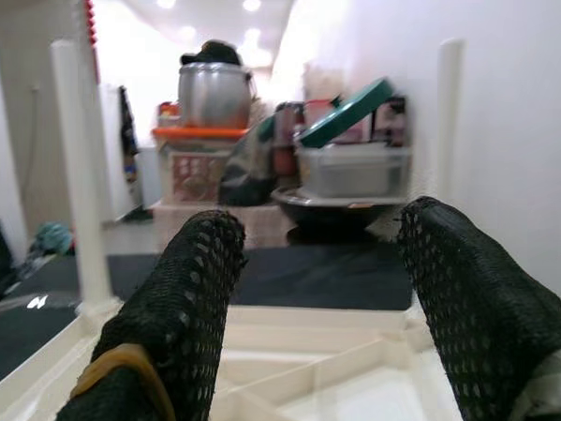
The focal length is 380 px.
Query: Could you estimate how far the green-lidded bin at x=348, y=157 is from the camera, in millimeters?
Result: ~893 mm.
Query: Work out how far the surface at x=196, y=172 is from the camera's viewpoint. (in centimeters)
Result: ~124.9 cm.
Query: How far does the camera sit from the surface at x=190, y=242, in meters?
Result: ~0.077 m.
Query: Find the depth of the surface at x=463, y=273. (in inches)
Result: ~2.7 in.
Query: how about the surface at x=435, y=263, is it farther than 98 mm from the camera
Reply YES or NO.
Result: NO.
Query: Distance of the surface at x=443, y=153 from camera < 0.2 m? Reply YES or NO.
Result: NO.
